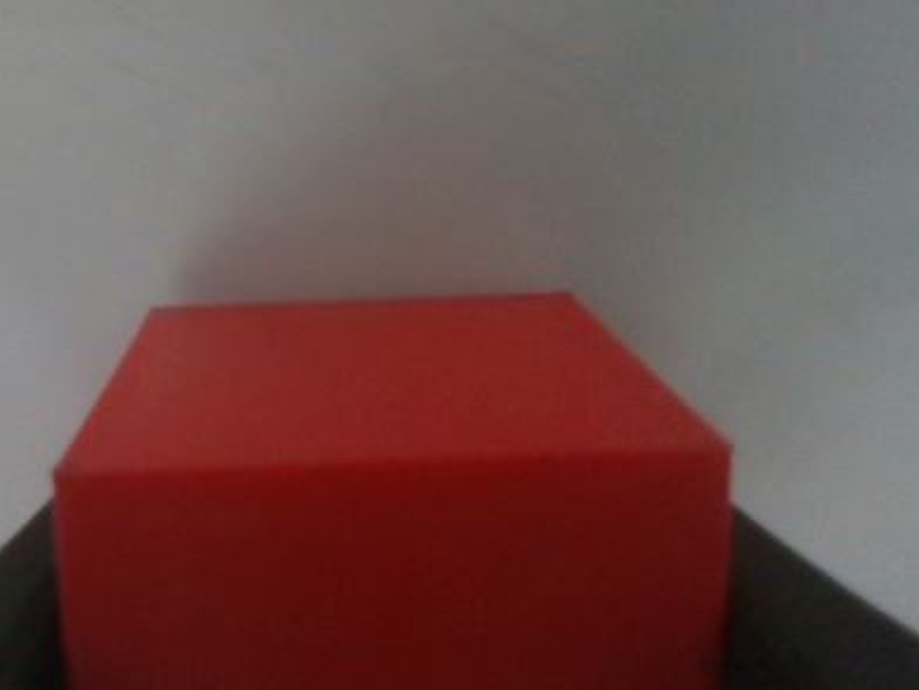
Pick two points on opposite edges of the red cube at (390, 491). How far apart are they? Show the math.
True size ≈ 5.5 cm
Opposite edges: (55, 491), (726, 491)
Size in pixels = 726 − 55 = 671 px
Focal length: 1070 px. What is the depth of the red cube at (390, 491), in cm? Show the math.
Depth = focal length × true size ÷ size in pixels = 1070 × 5.5 ÷ 671 = 8.8 cm
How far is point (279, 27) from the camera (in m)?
0.13
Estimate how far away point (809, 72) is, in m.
0.13
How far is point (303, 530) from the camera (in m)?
0.08
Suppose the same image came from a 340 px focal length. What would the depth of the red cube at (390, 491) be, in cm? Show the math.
Depth = focal length × true size ÷ size in pixels = 340 × 5.5 ÷ 671 = 2.8 cm
